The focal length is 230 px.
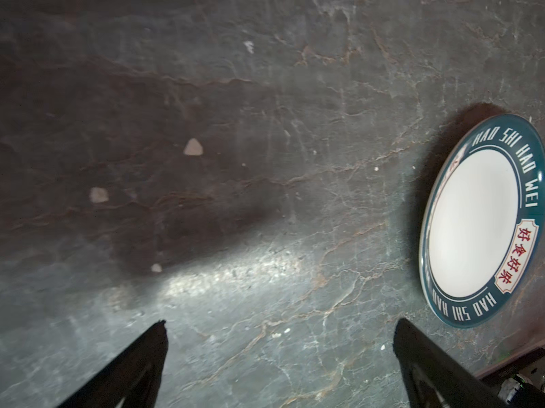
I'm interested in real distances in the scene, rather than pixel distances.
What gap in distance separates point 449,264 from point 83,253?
0.271 m

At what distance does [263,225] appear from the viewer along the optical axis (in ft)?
0.470

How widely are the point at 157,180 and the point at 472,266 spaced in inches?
11.15

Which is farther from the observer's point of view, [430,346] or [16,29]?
[16,29]

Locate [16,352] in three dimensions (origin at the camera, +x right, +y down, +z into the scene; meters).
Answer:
(-0.118, 0.065, 0.112)

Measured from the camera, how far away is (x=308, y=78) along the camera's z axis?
13.8 cm

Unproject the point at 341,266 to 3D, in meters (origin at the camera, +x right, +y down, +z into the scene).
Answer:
(0.052, 0.043, 0.169)

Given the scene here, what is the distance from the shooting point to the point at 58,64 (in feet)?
0.329

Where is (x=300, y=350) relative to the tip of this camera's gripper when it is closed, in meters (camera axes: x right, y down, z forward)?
(0.018, 0.050, 0.074)

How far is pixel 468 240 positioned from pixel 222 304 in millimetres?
229

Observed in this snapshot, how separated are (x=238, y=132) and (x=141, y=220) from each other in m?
0.067

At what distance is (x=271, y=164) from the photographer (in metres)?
0.139

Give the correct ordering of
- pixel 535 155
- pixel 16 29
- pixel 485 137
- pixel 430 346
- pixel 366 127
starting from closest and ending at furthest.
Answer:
pixel 430 346
pixel 16 29
pixel 366 127
pixel 485 137
pixel 535 155

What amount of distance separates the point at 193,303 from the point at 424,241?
16.6 centimetres

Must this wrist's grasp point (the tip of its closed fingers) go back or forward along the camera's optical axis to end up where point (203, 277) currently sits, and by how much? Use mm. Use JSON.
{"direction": "forward", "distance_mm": 41}

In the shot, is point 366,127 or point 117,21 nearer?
point 117,21

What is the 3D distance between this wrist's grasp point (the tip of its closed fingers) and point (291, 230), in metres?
0.066

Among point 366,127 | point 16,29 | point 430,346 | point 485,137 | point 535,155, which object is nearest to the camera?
point 430,346

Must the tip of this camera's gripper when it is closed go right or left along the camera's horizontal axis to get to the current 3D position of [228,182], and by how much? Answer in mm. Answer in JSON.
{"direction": "left", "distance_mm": 27}

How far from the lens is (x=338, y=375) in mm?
186

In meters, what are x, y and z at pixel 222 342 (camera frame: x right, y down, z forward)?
(-0.031, 0.082, 0.146)

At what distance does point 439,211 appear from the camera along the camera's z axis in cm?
18.7

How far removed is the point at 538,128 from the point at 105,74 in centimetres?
37.7

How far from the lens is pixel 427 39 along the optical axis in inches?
6.43

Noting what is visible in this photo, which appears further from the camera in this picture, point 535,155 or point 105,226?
point 535,155

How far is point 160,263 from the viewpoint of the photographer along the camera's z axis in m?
0.126

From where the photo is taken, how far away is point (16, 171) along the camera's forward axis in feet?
0.332
